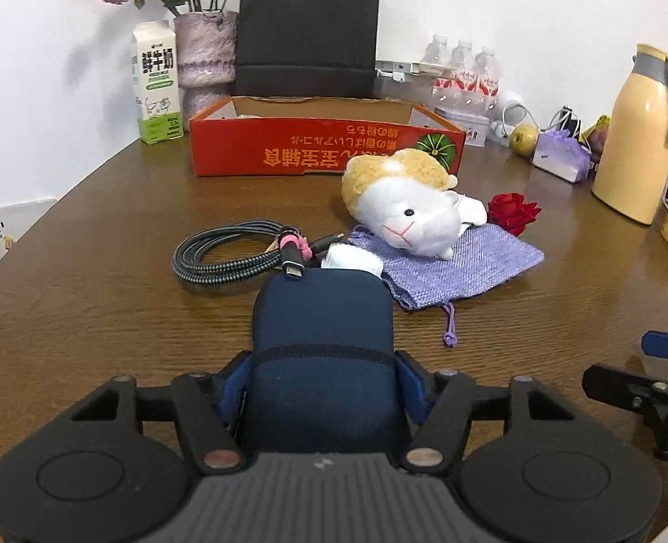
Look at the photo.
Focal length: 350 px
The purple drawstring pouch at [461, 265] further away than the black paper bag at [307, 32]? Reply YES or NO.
NO
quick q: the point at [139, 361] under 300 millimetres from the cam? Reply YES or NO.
YES
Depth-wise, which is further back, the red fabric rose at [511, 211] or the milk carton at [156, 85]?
The milk carton is deeper.
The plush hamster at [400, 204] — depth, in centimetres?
23.8 centimetres from the camera.
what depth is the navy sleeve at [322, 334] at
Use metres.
I'd say 0.142 metres.
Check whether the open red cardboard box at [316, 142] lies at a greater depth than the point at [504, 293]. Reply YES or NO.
YES
